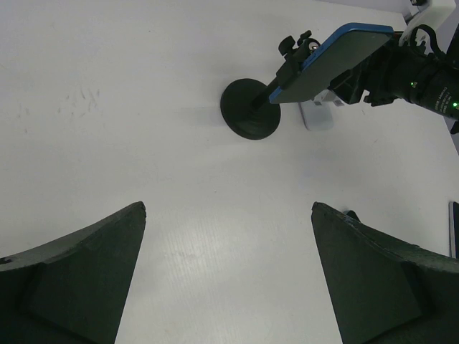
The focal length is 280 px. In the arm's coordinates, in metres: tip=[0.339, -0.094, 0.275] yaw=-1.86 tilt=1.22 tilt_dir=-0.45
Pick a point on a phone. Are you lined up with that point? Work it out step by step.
Phone: at (354, 41)
Spot straight below the gripper: (153, 242)
Offset right in the picture ≈ 0.135 m
Offset up in the picture ≈ 0.174 m
Picture right, in the arm's axes = (cos(yaw), sin(yaw)) = (cos(-1.86), sin(-1.86)) = (-0.285, -0.958)
Picture up, in the arm's axes = (-sin(yaw), cos(yaw)) = (0.958, -0.285)
Move = offset right · picture right + offset up · picture up = 0.135 · (-0.285, -0.958) + 0.174 · (0.958, -0.285) = (0.128, -0.179) m
New position = tip + move = (0.339, -0.094) + (0.128, -0.179) = (0.467, -0.273) m
Length of the move = √(0.128² + (-0.179)²) = 0.220 m
Lined up (within 0.02 m)? 0.220 ≥ 0.02, so no
